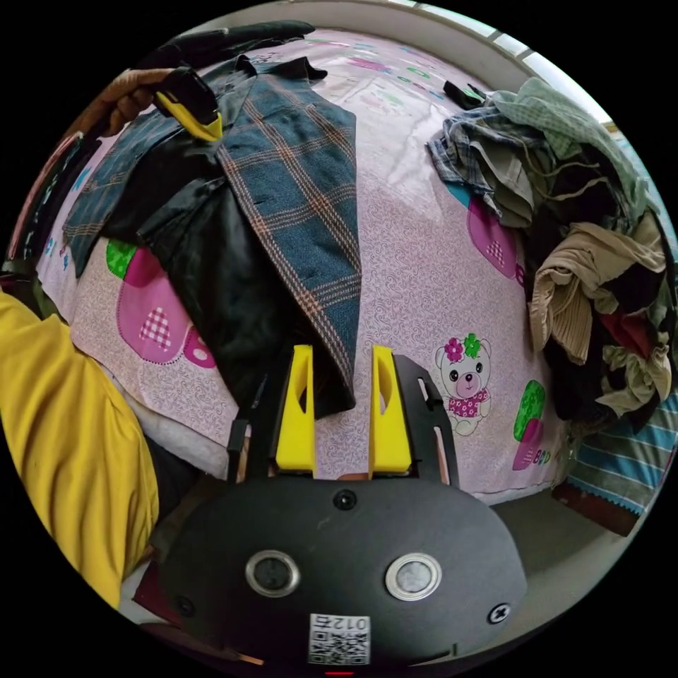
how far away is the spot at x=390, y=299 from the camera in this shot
236 millimetres.

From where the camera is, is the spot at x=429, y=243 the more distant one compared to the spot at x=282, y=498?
Yes.

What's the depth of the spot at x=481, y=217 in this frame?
278 millimetres.

